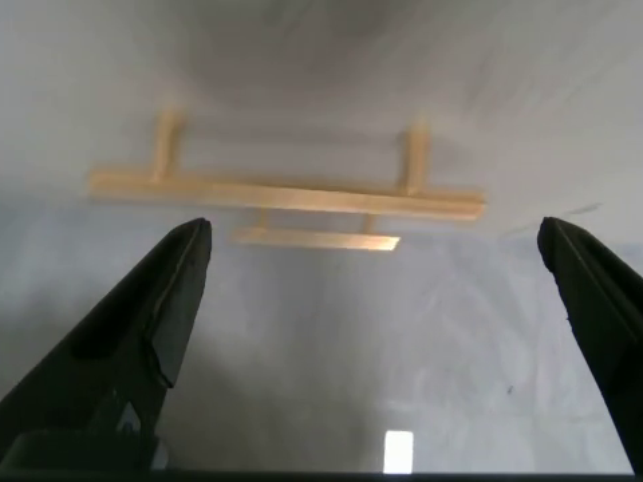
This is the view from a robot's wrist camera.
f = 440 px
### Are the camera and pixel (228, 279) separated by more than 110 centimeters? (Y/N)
N.

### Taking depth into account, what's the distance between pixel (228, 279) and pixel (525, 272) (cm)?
36.8 centimeters.

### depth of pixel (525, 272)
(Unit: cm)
52.8 centimeters.

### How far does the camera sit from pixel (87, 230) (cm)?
56.8 centimeters.

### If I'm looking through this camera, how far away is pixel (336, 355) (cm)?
53.5 centimeters.

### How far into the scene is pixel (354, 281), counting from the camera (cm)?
53.7 centimeters.

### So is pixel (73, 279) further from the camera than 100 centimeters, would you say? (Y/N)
N.

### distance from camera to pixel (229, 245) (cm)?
55.8 centimeters.

